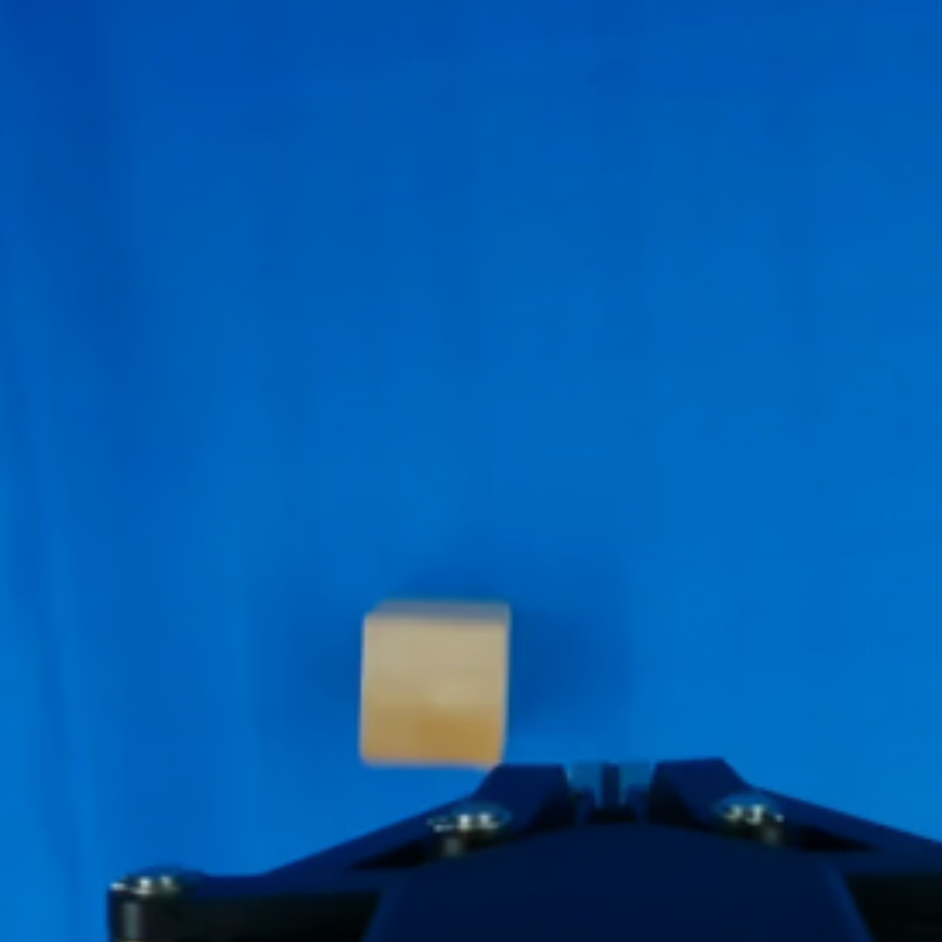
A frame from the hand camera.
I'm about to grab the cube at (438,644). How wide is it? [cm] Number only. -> 3.0
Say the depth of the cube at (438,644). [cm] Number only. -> 32.4
